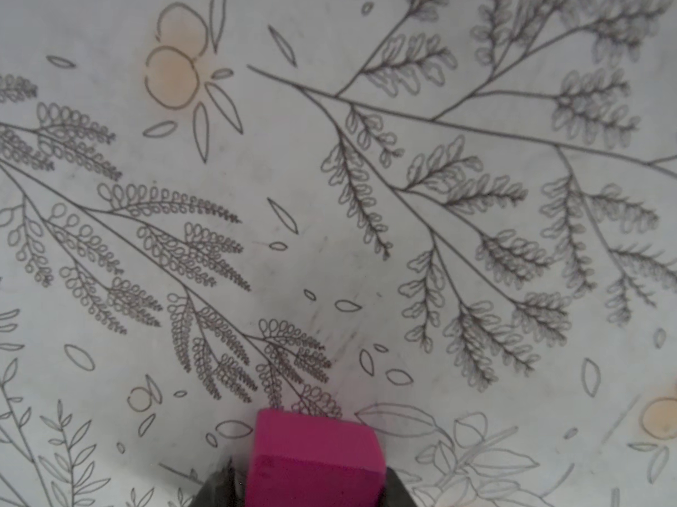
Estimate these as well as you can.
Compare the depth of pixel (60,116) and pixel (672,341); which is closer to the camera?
Pixel (60,116)
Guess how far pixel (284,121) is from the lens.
7.6 cm
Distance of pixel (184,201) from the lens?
7.7 cm
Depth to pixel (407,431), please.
9.5 cm
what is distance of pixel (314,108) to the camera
7.7 cm
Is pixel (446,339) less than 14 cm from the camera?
Yes
